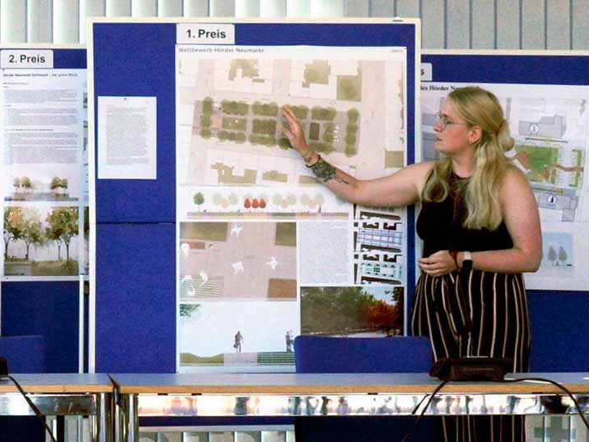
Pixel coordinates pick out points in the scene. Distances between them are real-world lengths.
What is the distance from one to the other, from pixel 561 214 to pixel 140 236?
1.86 metres

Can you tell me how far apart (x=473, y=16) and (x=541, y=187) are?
2362 millimetres

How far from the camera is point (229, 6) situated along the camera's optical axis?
1182 cm

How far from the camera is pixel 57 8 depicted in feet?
38.0

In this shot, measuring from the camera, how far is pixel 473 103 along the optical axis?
8.76m

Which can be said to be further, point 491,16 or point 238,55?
point 491,16

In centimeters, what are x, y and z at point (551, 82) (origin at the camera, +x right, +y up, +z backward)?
(105, 57, -994)

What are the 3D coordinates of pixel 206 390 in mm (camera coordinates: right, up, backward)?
(-187, -360, -5153)

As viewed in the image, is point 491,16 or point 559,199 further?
point 491,16

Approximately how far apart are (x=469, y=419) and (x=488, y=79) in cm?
208

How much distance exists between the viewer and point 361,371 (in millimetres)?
6781

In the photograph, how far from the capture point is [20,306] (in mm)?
9898

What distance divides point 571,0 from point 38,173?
3.46 metres

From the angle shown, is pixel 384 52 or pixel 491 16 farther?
pixel 491 16

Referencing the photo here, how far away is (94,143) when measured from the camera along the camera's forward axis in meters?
9.09

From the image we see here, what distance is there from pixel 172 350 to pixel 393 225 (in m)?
0.98

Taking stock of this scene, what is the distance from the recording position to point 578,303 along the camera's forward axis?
991cm

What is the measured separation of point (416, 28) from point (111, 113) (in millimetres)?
1223

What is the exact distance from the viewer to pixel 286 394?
5.16 m

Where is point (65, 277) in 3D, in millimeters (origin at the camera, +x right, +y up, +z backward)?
(-936, -229, -9929)

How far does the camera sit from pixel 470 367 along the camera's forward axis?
564 cm
